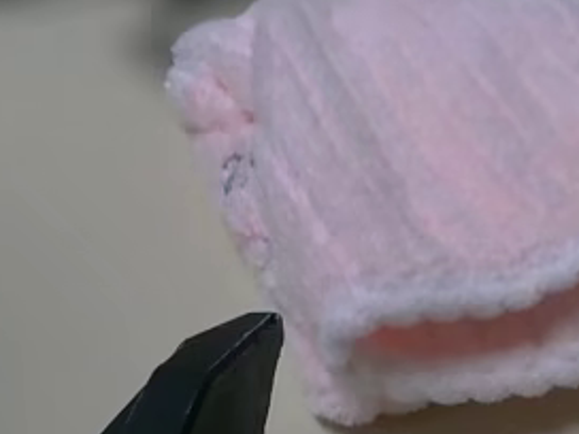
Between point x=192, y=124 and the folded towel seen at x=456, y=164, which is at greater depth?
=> point x=192, y=124
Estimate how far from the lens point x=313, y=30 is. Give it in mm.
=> 259 millimeters
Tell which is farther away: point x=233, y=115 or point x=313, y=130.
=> point x=233, y=115
